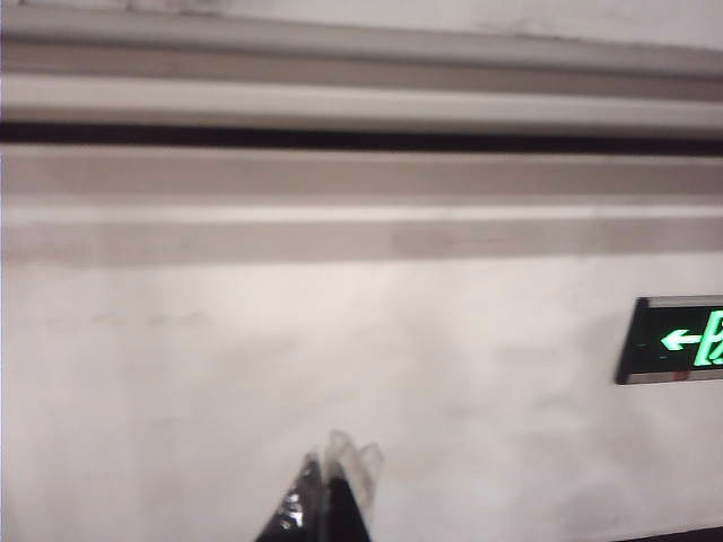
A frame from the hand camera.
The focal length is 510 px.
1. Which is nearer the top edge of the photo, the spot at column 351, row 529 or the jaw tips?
the jaw tips
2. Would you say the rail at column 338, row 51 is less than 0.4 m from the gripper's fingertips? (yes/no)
yes
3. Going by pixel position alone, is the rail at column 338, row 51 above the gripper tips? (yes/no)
yes
